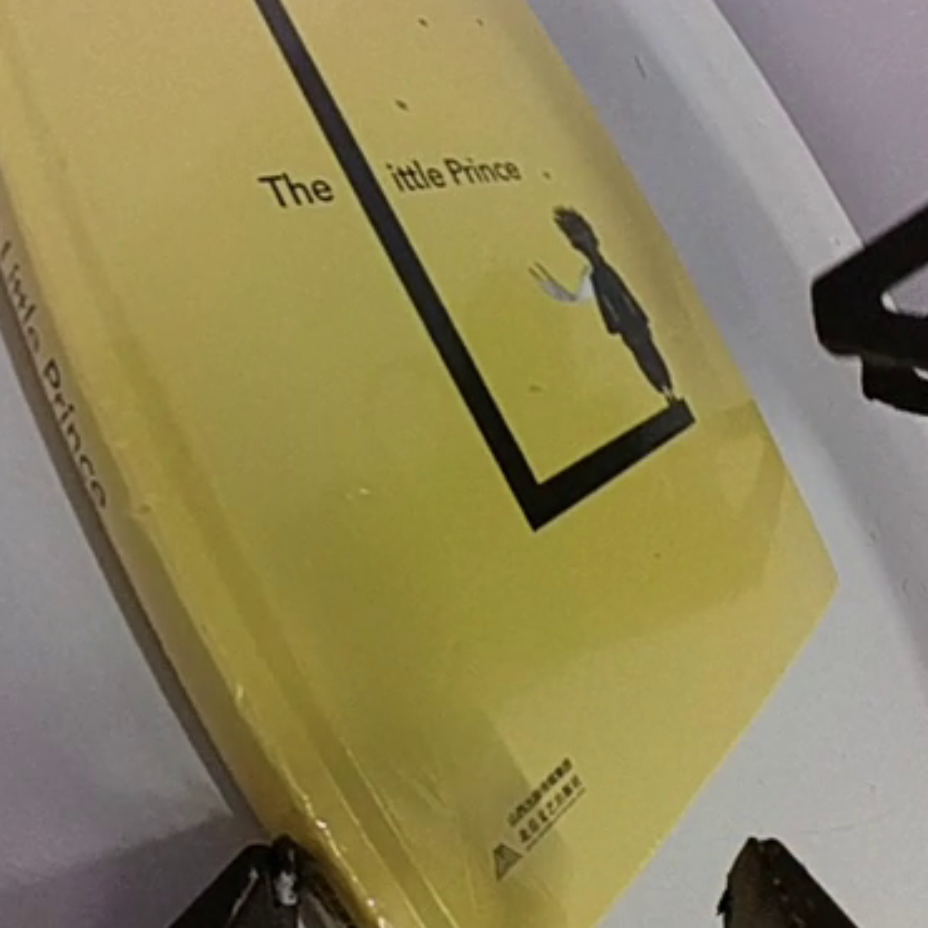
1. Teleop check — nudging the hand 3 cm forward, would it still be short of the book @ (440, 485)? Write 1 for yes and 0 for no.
1
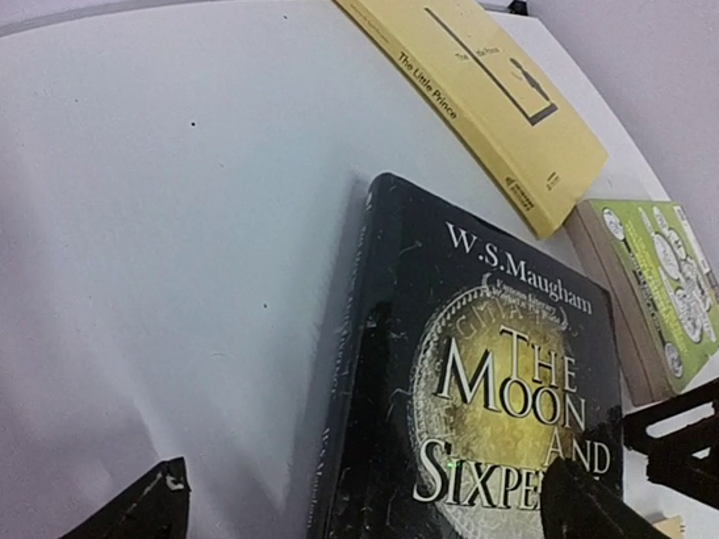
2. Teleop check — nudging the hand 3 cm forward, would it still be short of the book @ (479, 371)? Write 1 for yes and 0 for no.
1
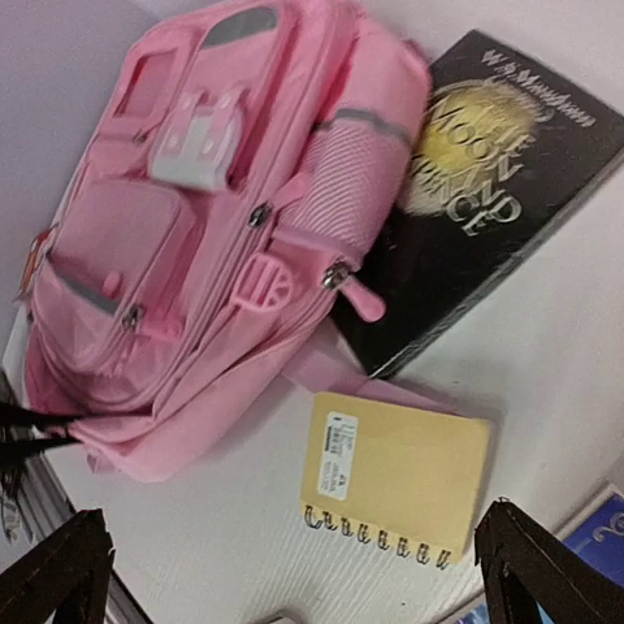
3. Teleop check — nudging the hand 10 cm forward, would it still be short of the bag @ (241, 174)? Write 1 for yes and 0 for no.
1
